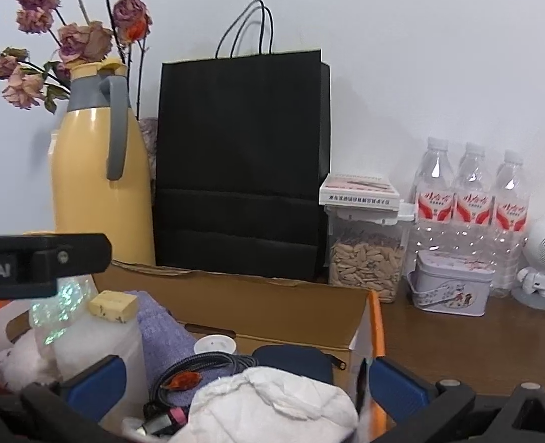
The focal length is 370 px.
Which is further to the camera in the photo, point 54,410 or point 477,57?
point 477,57

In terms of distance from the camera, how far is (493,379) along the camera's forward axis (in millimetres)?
305

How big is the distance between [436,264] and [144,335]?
1.209ft

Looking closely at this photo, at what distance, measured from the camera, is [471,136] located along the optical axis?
527 mm

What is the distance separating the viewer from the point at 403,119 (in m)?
0.55

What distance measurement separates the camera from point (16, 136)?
0.78m

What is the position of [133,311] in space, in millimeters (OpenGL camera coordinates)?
(-96, -61, -240)

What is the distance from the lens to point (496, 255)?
497 mm

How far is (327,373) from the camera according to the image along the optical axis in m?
0.28

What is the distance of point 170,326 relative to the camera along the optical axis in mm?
342

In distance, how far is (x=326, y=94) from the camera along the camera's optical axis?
49.3 cm

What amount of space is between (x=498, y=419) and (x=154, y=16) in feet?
2.51

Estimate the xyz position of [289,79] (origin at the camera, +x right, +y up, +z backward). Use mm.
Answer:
(25, 191, -476)

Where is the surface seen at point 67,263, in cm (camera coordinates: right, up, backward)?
(-8.0, -1.5, -13.0)

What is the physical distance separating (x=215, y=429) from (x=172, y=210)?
418 mm

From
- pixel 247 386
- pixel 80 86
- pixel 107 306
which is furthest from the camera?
pixel 80 86

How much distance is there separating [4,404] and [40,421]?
1.5 centimetres

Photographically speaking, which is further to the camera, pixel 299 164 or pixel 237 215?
pixel 237 215

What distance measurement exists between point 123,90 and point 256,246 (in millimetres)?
279

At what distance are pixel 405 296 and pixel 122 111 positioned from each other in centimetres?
44.2

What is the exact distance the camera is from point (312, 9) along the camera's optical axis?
55.1 centimetres

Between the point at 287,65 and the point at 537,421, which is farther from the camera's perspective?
the point at 287,65

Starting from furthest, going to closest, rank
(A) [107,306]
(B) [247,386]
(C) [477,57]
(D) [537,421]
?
(C) [477,57] → (A) [107,306] → (B) [247,386] → (D) [537,421]
